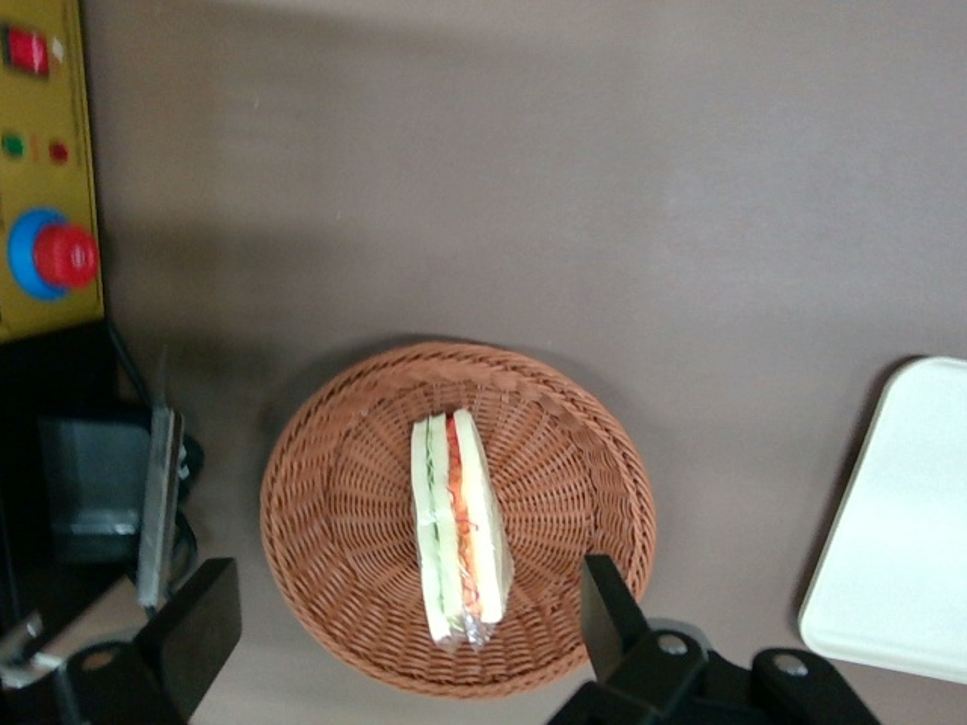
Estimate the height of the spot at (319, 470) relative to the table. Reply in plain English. The spot at (319, 470) is 0.023 m above the table.
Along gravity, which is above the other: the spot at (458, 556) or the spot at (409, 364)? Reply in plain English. Of the spot at (458, 556) and the spot at (409, 364), the spot at (458, 556) is higher.
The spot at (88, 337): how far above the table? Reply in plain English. Relative to the table, the height of the spot at (88, 337) is 0.032 m.
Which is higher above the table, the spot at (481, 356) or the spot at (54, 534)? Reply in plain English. Of the spot at (481, 356) and the spot at (54, 534), the spot at (54, 534) is higher.
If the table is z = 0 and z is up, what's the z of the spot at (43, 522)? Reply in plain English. Measured up from the table, the spot at (43, 522) is at 0.089 m.
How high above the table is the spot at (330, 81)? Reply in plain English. The spot at (330, 81) is 0.000 m above the table.
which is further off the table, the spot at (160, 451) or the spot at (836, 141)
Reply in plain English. The one that's higher is the spot at (160, 451).
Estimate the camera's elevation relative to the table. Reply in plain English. The lens's height over the table is 0.439 m.
